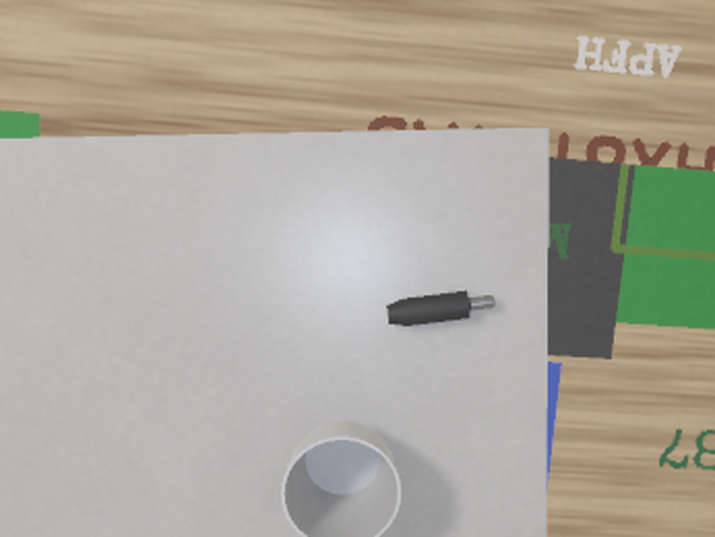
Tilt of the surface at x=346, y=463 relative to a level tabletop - 0°
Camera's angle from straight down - 6°
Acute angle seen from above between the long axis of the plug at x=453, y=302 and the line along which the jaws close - 7°
